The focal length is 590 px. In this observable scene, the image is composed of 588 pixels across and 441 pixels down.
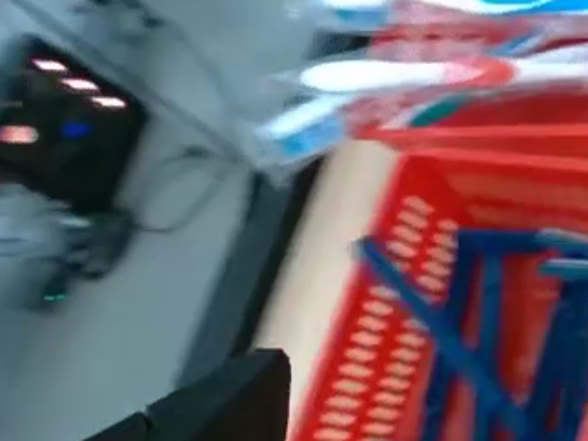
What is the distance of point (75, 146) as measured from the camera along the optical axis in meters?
2.300

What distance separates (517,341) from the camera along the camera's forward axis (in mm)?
239

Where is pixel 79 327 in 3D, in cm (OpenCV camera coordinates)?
(-73.8, 37.8, 221.7)

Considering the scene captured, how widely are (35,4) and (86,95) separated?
111.8 centimetres

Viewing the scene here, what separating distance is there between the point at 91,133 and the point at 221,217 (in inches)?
28.44

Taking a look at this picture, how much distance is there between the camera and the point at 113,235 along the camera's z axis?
2269 mm

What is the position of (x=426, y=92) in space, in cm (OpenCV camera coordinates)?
(5.9, -5.7, 26.0)

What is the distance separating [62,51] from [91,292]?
84.2 centimetres

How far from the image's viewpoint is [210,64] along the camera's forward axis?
7.651ft

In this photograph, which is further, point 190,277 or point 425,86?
point 190,277

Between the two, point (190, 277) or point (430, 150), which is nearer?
point (430, 150)

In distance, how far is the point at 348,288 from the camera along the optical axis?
0.812 ft

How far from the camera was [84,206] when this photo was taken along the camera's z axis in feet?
7.656

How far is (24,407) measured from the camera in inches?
88.66

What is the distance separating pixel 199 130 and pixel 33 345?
1.028 meters

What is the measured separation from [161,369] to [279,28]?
119.1cm

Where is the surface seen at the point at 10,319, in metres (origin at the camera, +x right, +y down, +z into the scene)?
(-1.115, 0.403, 2.577)

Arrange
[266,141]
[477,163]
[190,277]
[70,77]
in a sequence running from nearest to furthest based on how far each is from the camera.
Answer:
[477,163], [266,141], [190,277], [70,77]

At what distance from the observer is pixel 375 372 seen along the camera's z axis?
254 millimetres

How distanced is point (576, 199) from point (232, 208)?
1.709 meters

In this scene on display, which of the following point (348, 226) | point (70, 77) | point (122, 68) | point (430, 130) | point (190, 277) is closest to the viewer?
point (430, 130)

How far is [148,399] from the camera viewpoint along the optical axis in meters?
1.803

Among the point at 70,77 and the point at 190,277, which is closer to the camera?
the point at 190,277
